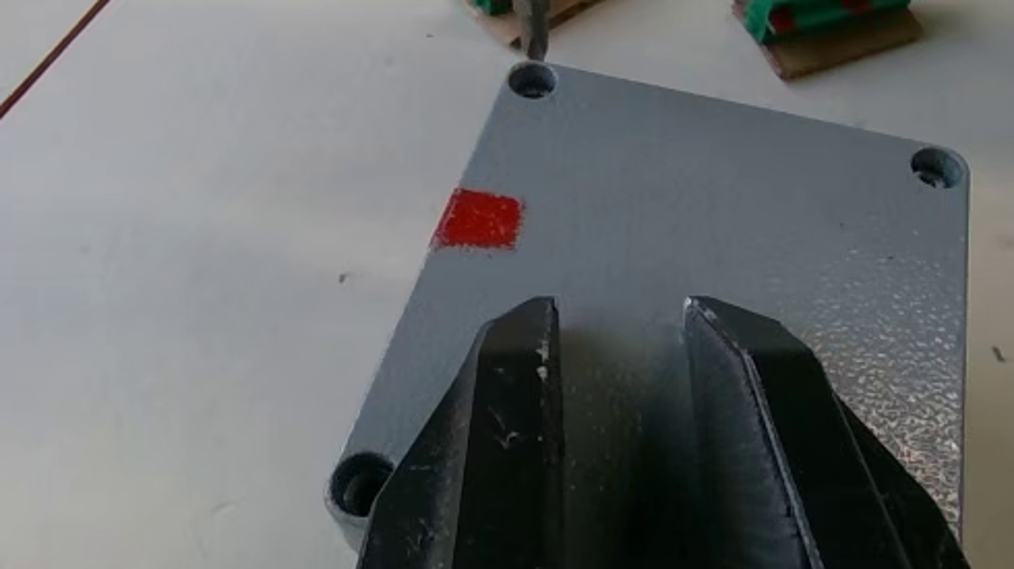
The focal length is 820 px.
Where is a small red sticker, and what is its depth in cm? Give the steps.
Pixel: (481, 220)
Endpoints: (441, 218), (520, 218)
Size in the image = 520 - 441 = 79 px
Actual size ≈ 1.1 cm
Distance = focal length · actual size / size in the image = 820 · 1.1 / 79 = 11.4 cm
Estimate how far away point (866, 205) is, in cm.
11.4
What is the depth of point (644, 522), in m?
0.090
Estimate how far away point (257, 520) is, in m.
0.145
